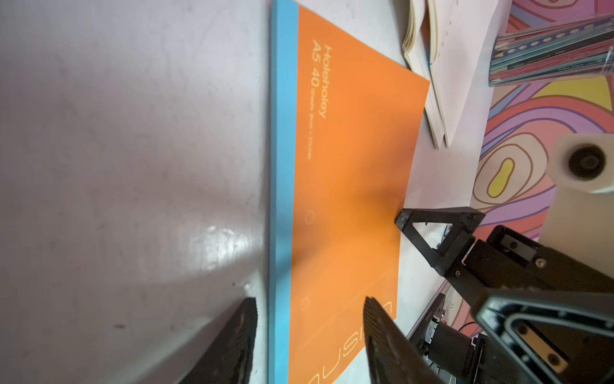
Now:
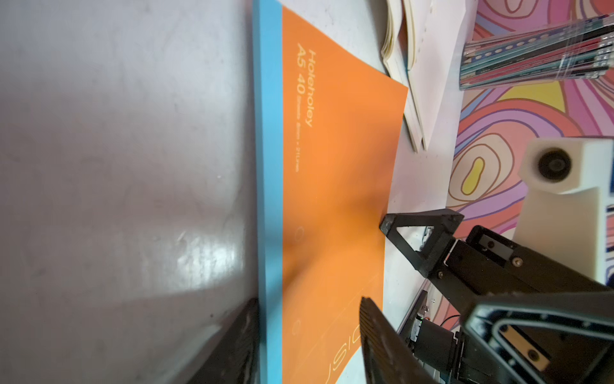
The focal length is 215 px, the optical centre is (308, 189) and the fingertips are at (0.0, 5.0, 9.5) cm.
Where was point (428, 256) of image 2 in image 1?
[445, 254]
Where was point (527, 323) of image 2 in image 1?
[543, 319]
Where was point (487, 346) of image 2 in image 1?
[500, 341]
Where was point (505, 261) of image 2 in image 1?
[527, 262]
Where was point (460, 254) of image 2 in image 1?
[480, 253]
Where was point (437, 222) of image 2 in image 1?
[455, 220]
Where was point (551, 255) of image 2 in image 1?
[577, 256]
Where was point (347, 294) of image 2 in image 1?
[360, 284]
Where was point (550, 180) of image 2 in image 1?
[581, 177]
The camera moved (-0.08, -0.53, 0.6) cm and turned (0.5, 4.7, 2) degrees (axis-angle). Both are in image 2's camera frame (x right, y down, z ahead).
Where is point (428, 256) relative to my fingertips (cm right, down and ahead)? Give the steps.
In image 1: (445, 254)
Lens distortion: small
With the camera's turn undone = (445, 254) rotated by (-0.5, -4.7, -2) degrees = (424, 249)
Shift in y = 249 - 256 = -7 px, too small to triangulate
Estimated depth ≈ 20.7 cm
Right of the camera ≈ 11.6 cm
Down from the camera ≈ 6.1 cm
Offset = (right, down, depth) - fingertips = (11.6, 6.1, 20.7) - (0.0, 5.0, 9.5) = (11.6, 1.1, 11.2) cm
Between the fingers? no
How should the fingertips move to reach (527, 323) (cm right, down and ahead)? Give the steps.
In image 1: (543, 319)
Lens distortion: small
With the camera's turn undone = (543, 319) rotated by (-0.5, -4.7, -2) degrees = (512, 304)
Shift in y = 304 - 323 = -19 px
Pixels from centre = 304 - 189 = 115 px
Depth = (focal length × move down - pixels from centre × move ahead) / shift = (215 × (-0.53) - 115 × 0.6) / (-19) = (-113.95 - 69) / (-19) = -182.95 / (-19) = 9.6 cm
Right of the camera ≈ 9.8 cm
Down from the camera ≈ 5.6 cm
Offset = (right, down, depth) - fingertips = (9.8, 5.6, 9.6) - (0.0, 5.0, 9.5) = (9.8, 0.6, 0.1) cm
Between the fingers? no
